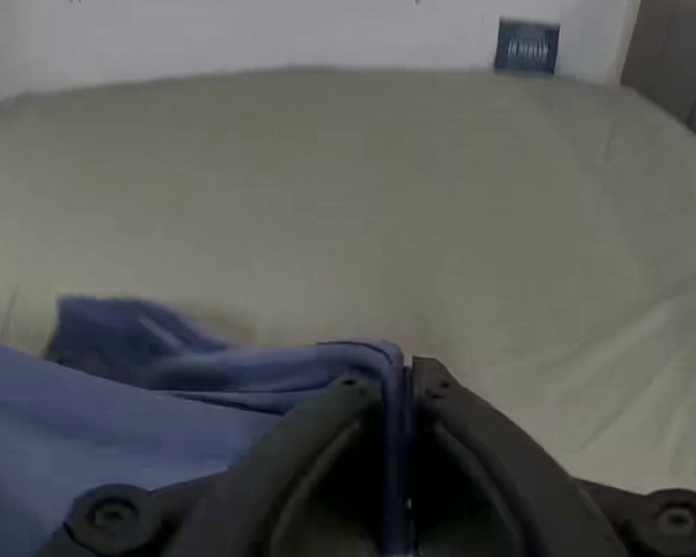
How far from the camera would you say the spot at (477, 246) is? 51.0 centimetres
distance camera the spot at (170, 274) 48.9 centimetres
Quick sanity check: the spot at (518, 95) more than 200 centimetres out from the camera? No
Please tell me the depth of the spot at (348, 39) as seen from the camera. 86.4 centimetres
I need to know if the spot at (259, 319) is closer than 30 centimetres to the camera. No
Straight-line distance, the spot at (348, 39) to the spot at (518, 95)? 47.8 centimetres
